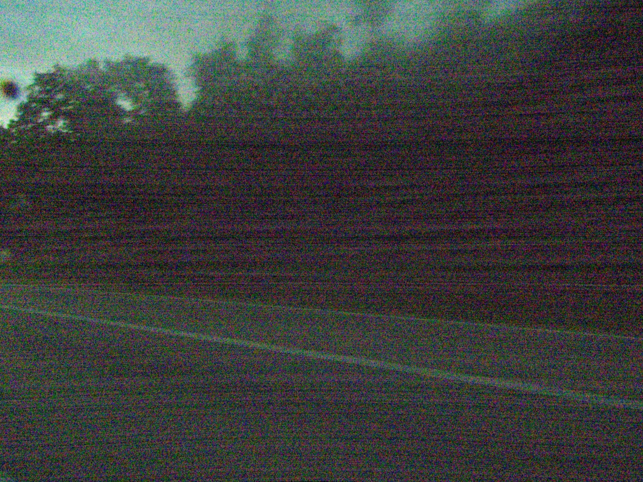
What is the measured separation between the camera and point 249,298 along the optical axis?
1189 cm

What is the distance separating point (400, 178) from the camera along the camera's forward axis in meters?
14.5

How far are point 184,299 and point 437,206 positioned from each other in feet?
29.2

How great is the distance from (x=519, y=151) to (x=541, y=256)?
326 centimetres

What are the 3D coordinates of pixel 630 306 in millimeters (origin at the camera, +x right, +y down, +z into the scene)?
(6090, 1240, 7967)

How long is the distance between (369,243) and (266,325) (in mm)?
7828

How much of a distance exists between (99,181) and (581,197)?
25.2 metres

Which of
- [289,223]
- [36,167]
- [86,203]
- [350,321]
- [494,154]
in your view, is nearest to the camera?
[350,321]

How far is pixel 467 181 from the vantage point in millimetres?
13344

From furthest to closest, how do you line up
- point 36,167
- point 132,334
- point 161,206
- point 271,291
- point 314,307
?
point 36,167
point 161,206
point 271,291
point 314,307
point 132,334

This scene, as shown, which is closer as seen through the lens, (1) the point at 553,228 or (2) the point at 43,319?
(2) the point at 43,319

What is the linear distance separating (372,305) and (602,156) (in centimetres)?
794

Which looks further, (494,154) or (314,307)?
(494,154)

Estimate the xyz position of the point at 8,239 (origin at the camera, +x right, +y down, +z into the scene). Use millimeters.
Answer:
(-24515, -126, 30107)

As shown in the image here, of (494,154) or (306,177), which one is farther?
(306,177)

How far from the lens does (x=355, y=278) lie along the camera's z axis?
12.7m

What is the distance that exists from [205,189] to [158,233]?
3815 millimetres

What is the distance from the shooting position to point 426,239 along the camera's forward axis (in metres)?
13.8

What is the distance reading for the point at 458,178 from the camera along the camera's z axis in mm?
13453

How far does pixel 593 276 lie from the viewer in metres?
10.9

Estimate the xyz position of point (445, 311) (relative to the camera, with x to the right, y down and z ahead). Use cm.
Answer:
(286, 157, 920)

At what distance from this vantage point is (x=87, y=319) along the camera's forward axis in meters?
8.61

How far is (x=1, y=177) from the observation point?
3347 cm
